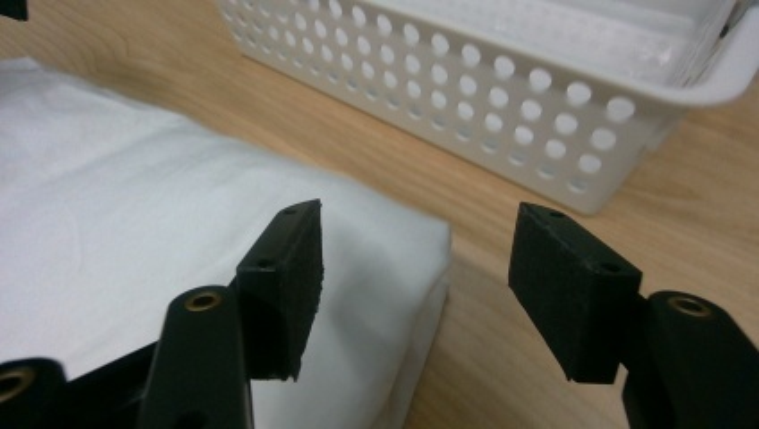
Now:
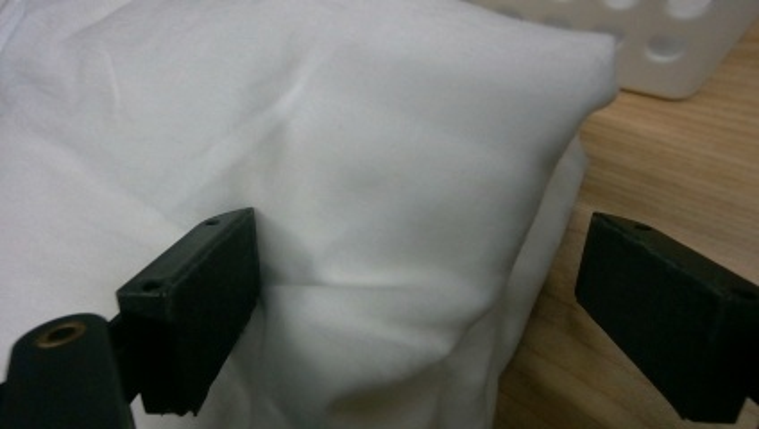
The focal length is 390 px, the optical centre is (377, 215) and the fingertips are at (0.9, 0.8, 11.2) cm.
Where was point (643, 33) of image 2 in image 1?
[567, 175]
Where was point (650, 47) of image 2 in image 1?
[571, 182]
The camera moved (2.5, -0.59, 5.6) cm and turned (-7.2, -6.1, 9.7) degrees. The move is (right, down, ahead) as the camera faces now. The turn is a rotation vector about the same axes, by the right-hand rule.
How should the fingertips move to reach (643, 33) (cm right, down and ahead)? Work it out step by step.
Same point in image 1: (567, 175)
Lens distortion: small
With the camera's turn undone = (567, 175) rotated by (7.2, 6.1, -9.7) degrees = (613, 82)
Parallax in y = 82 − 33 = 49 px
Pixels from centre = 82 − 215 = -133 px
Depth = (focal length × move down − pixels from centre × move ahead) ÷ parallax = (390 × (-0.59) − (-133) × 5.6) ÷ 49 = (-230.1 − (-744.8)) ÷ 49 = 514.7 ÷ 49 = 10.5 cm
Right of the camera = (x − centre x) × depth ÷ focal length = (643 − 377) × 10.5 ÷ 390 = 7.2 cm
Down from the camera = (y − centre y) × depth ÷ focal length = (33 − 215) × 10.5 ÷ 390 = -4.9 cm
From the fingertips = (right, down, depth) − fingertips = (7.2, -4.9, 10.5) − (0.9, 0.8, 11.2) = (6.3, -5.7, -0.7) cm
Between the fingers? no
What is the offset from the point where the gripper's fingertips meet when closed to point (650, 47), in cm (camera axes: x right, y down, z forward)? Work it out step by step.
Same point in image 1: (571, 182)
Lens distortion: small
With the camera's turn undone = (571, 182) rotated by (7.2, 6.1, -9.7) degrees = (618, 89)
Parallax in y = 89 − 47 = 42 px
Pixels from centre = 89 − 215 = -126 px
Depth = (focal length × move down − pixels from centre × move ahead) ÷ parallax = (390 × (-0.59) − (-126) × 5.6) ÷ 42 = (-230.1 − (-705.6)) ÷ 42 = 475.5 ÷ 42 = 11.3 cm
Right of the camera = (x − centre x) × depth ÷ focal length = (650 − 377) × 11.3 ÷ 390 = 7.9 cm
Down from the camera = (y − centre y) × depth ÷ focal length = (47 − 215) × 11.3 ÷ 390 = -4.9 cm
From the fingertips = (right, down, depth) − fingertips = (7.9, -4.9, 11.3) − (0.9, 0.8, 11.2) = (7.0, -5.7, 0.1) cm
Between the fingers? no
